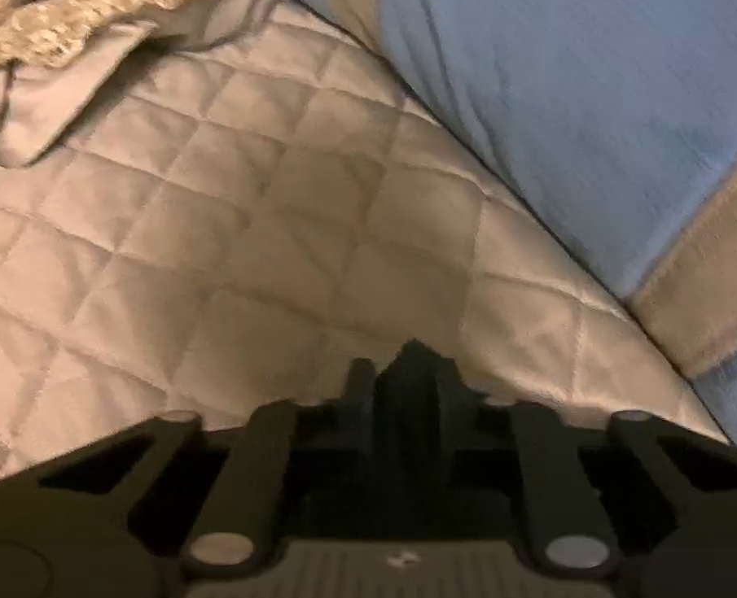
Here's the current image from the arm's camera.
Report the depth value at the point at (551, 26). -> That's 16.3 centimetres.
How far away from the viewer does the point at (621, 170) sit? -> Roughly 16.7 centimetres.
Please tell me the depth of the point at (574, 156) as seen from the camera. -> 18.0 centimetres or so.
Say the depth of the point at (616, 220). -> Looks like 17.8 centimetres.
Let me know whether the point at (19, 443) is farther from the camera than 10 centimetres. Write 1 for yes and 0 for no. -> 1
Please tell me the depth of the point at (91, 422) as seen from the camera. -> That's 18.1 centimetres.
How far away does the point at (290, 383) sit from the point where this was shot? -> Depth: 19.7 centimetres.
